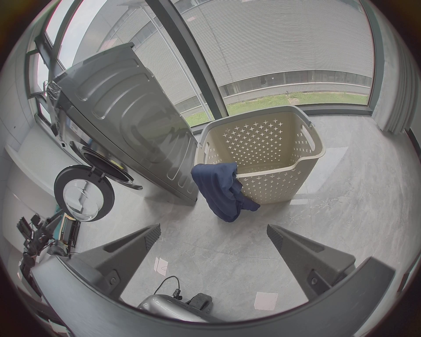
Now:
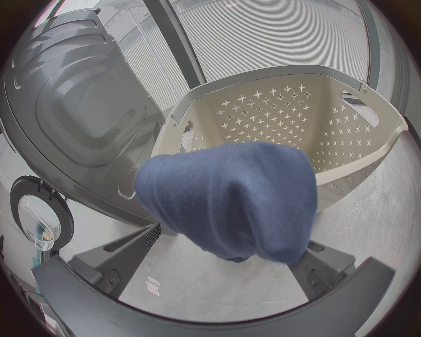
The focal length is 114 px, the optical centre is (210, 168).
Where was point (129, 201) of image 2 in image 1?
[172, 181]
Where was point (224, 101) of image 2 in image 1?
[227, 129]
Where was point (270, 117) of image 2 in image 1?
[255, 137]
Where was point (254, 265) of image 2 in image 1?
[239, 227]
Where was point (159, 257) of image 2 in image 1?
[181, 221]
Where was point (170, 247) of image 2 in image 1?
[189, 214]
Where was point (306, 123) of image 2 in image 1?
[282, 140]
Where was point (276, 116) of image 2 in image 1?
[259, 137]
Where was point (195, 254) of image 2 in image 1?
[204, 218]
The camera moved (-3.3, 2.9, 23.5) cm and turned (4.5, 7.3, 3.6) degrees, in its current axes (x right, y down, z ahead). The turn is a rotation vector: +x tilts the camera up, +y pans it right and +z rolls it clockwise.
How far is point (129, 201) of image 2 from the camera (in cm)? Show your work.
In image 1: (172, 181)
Lens distortion: too large to triangulate
Depth ≈ 23.6 cm
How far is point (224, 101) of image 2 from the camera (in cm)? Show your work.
In image 1: (227, 129)
Lens distortion: too large to triangulate
Depth ≈ 24.6 cm
